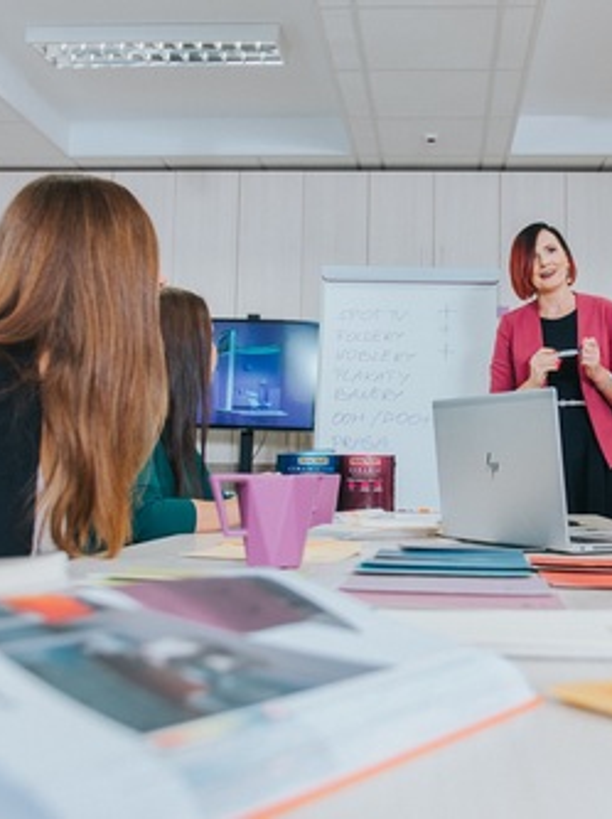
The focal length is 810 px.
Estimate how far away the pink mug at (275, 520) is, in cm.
90.3
